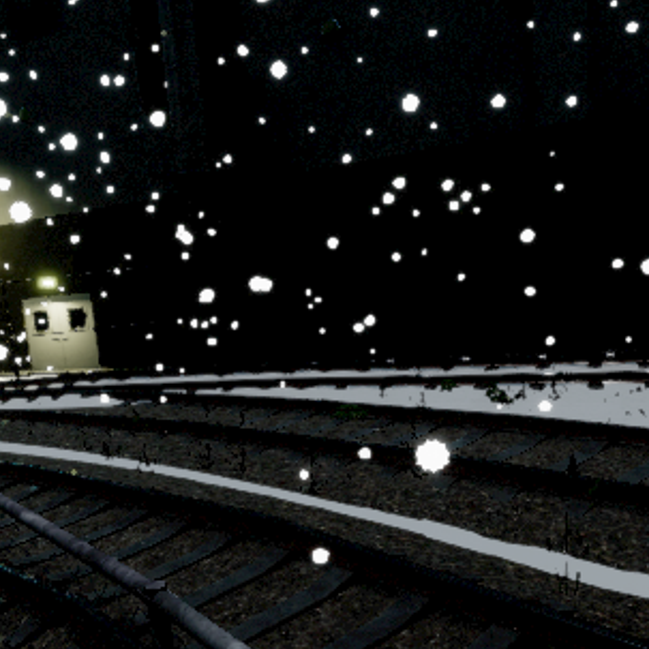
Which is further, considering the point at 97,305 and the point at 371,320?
the point at 97,305

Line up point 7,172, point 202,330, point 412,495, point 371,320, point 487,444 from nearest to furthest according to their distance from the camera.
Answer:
point 371,320 → point 412,495 → point 487,444 → point 202,330 → point 7,172

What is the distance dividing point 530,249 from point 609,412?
21.9 ft

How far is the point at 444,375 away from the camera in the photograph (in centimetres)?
1360

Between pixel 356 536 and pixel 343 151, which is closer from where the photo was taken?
pixel 356 536

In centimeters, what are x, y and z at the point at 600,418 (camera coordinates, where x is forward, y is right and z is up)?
(1091, 401, -148)

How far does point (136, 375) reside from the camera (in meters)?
17.3

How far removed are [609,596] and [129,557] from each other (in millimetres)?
4037

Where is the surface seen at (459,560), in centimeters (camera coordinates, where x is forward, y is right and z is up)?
(595, 113, -205)

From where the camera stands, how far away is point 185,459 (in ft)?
32.2

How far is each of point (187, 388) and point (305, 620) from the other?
10.4 m

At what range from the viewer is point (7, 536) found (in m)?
6.82

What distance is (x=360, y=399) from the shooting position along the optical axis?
43.7 feet

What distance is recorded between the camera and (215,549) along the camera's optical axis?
6.16m

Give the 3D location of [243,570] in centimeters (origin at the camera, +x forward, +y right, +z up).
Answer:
(569, -71, -214)

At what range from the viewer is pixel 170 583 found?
557cm

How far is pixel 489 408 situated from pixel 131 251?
1271cm

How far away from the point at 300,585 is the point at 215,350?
1504cm

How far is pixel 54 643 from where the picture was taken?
4586mm

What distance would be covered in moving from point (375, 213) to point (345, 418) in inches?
298

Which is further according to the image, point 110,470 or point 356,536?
point 110,470

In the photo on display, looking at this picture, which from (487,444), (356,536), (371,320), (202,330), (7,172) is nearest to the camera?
(356,536)

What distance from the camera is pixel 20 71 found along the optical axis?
2131cm
